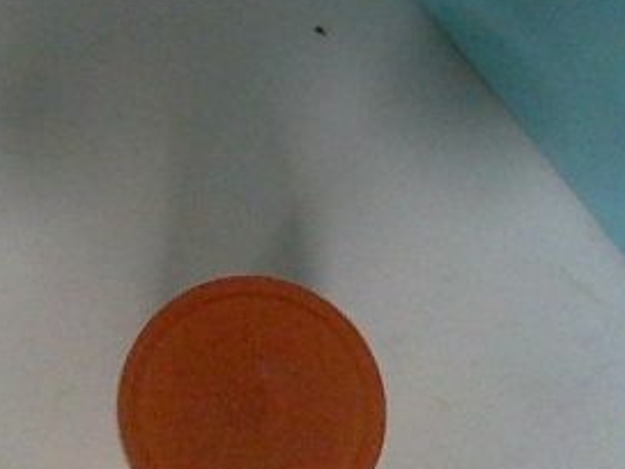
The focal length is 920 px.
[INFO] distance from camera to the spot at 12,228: 24 centimeters
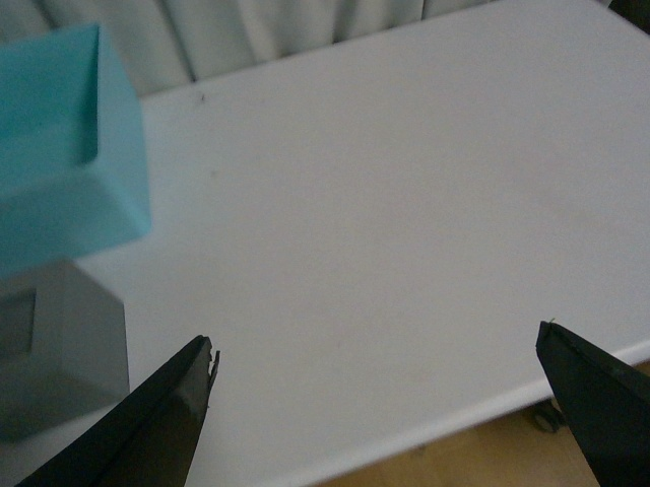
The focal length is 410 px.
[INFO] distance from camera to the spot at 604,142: 40 centimeters
